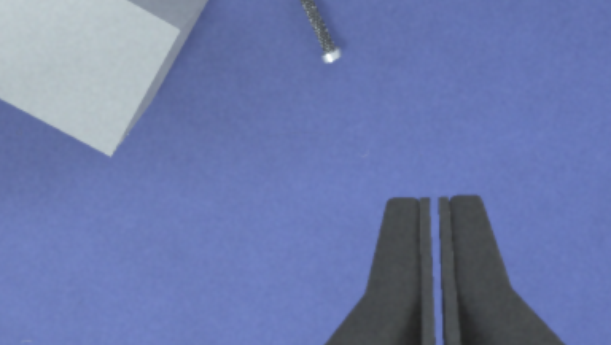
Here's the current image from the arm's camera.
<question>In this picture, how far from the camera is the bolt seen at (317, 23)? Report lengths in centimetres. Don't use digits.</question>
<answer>Thirty-five centimetres.</answer>
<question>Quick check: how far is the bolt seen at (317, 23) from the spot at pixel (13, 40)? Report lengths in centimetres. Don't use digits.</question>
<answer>Ten centimetres.</answer>
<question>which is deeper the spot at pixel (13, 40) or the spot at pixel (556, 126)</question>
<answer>The spot at pixel (556, 126).</answer>
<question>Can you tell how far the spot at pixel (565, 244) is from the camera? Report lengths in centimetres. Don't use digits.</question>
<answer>Thirty-eight centimetres.</answer>
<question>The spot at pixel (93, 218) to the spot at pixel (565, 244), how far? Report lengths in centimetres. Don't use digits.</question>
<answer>Eighteen centimetres.</answer>
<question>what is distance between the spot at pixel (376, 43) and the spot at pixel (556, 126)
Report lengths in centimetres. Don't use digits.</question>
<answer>Seven centimetres.</answer>
